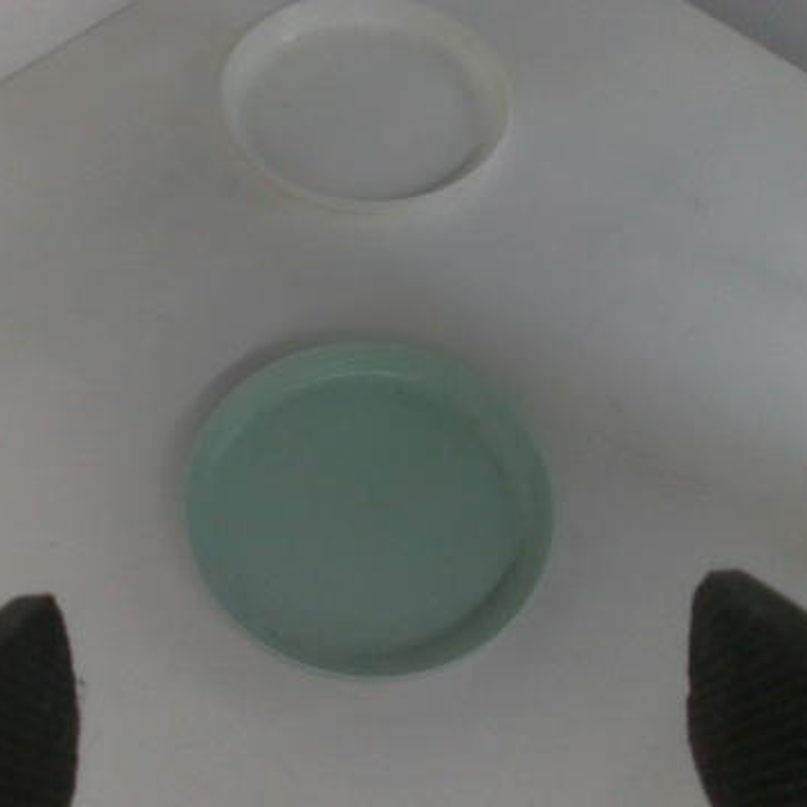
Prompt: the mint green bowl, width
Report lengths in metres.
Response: about 0.189 m

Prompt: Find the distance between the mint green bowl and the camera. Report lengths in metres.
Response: about 0.541 m

